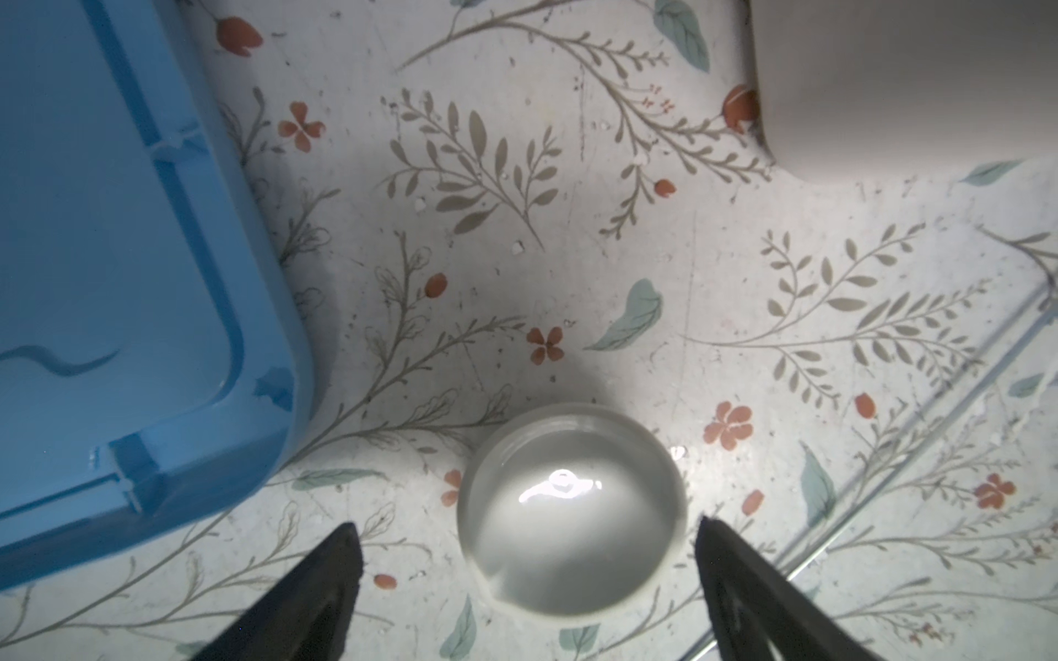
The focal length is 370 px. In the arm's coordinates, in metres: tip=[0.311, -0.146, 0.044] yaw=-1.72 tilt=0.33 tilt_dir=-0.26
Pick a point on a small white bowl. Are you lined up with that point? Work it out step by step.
Small white bowl: at (571, 515)
Spot straight below the gripper: (523, 499)
Error right in the image: about 0.015 m
Error up in the image: about -0.006 m
Image right, in the arm's axes = (cos(yaw), sin(yaw)) = (cos(-1.72), sin(-1.72)) = (-0.149, -0.989)
Image up, in the arm's axes = (-sin(yaw), cos(yaw)) = (0.989, -0.149)
Move = error right * image right + error up * image up = 0.015 * (-0.149, -0.989) + (-0.006) * (0.989, -0.149) = (-0.008, -0.014) m
New position = tip + move = (0.311, -0.146) + (-0.008, -0.014) = (0.303, -0.160) m
Length of the move = sqrt((-0.008)^2 + (-0.014)^2) = 0.016 m
Lined up (within 0.02 m)? 0.016 < 0.02, so yes
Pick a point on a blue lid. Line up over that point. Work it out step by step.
Blue lid: at (156, 366)
Spot straight below the gripper: (523, 499)
Error right in the image: about -0.108 m
Error up in the image: about 0.039 m
Image right, in the arm's axes = (cos(yaw), sin(yaw)) = (cos(-1.72), sin(-1.72)) = (-0.149, -0.989)
Image up, in the arm's axes = (-sin(yaw), cos(yaw)) = (0.989, -0.149)
Move = error right * image right + error up * image up = -0.108 * (-0.149, -0.989) + 0.039 * (0.989, -0.149) = (0.055, 0.101) m
New position = tip + move = (0.311, -0.146) + (0.055, 0.101) = (0.366, -0.045) m
Length of the move = sqrt(0.055^2 + 0.101^2) = 0.115 m
Already lined up (within 0.02 m)? 0.115 >= 0.02, so no
